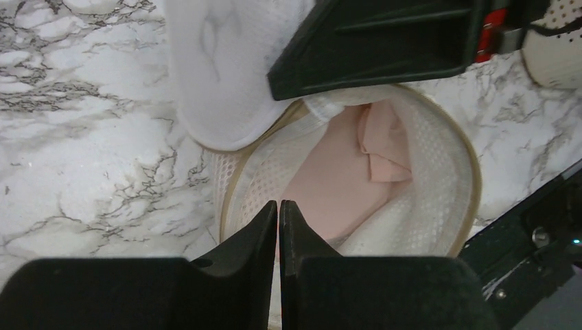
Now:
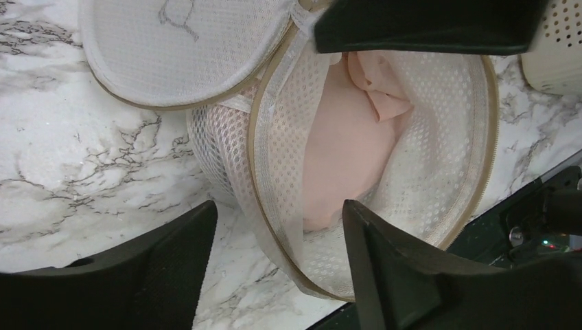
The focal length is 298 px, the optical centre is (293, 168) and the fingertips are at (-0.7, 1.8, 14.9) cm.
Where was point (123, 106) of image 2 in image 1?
[143, 144]
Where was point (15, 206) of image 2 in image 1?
[58, 239]
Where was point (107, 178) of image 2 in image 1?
[133, 209]
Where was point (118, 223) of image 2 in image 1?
[145, 249]
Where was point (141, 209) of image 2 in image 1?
[164, 235]
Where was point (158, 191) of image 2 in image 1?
[178, 217]
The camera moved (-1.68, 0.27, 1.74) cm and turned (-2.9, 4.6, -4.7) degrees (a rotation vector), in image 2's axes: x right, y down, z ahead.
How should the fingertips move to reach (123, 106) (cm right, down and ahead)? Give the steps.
Match in image 1: (143, 144)
Lens distortion: small
With the camera's turn undone = (143, 144) rotated by (2.9, -4.6, 4.7) degrees = (114, 113)
Parallax in x = 114 − 123 = -9 px, too small to triangulate
Depth ≈ 22.0 cm
Right of the camera ≈ -12.7 cm
Down from the camera ≈ -4.7 cm
From the fingertips = (right, down, depth) − fingertips = (-12.7, -4.7, 22.0) − (-0.7, 1.8, 14.9) = (-12.0, -6.5, 7.1) cm
Is that point where the fingertips would close? no
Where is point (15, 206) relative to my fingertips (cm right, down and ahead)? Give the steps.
Match in image 1: (58, 239)
Lens distortion: small
With the camera's turn undone = (58, 239) rotated by (2.9, -4.6, 4.7) degrees = (14, 206)
Parallax in x = 14 − 15 = -1 px, too small to triangulate
Depth ≈ 19.5 cm
Right of the camera ≈ -18.4 cm
Down from the camera ≈ 2.5 cm
From the fingertips = (right, down, depth) − fingertips = (-18.4, 2.5, 19.5) − (-0.7, 1.8, 14.9) = (-17.7, 0.7, 4.6) cm
Is that point where the fingertips would close? no
